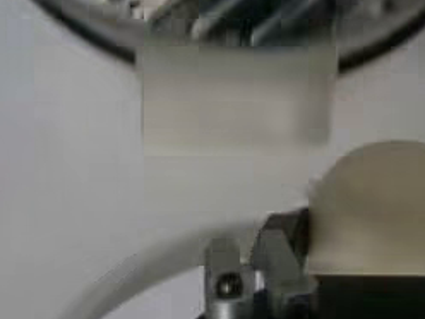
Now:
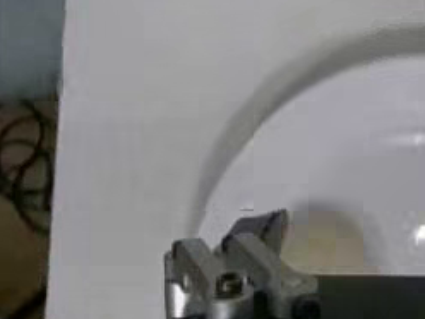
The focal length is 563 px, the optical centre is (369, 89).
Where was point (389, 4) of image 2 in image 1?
[166, 317]
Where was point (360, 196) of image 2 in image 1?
out of view
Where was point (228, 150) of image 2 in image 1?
out of view
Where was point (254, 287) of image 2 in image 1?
on the gripper
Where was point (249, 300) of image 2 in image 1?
on the gripper
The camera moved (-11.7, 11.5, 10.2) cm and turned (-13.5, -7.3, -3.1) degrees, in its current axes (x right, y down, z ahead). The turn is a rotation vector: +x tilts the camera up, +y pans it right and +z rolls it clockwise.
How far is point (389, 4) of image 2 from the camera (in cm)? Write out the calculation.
Match in image 1: (166, 317)
Lens distortion: small
Corrected for the turn = (166, 317) rotated by (13.5, 7.3, 3.1) degrees = (246, 160)
Shift in y = 160 - 4 = 156 px
Pixels from centre = 160 - 89 = 71 px
Depth = (focal length · move down - pixels from centre · move ahead) / shift = (563 · 11.5 - 71 · 10.2) / 156 = (6474.5 - 724.2) / 156 = 5750.3 / 156 = 36.9 cm
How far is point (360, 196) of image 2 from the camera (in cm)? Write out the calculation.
Match in image 1: out of view, so can't triangulate
Depth ≈ 36.2 cm
